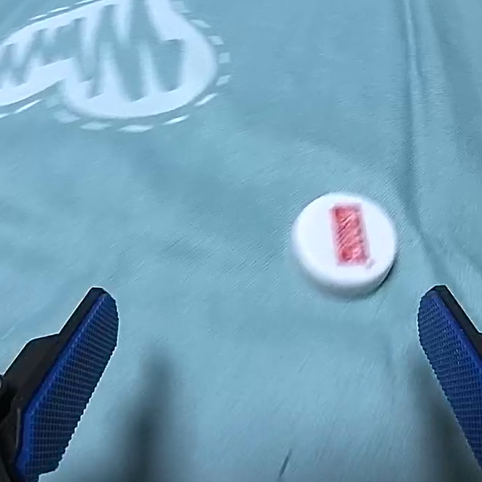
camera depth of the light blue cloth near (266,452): 12.5 cm.
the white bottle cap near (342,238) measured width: 3.8 cm.
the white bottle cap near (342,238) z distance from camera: 16.0 cm.
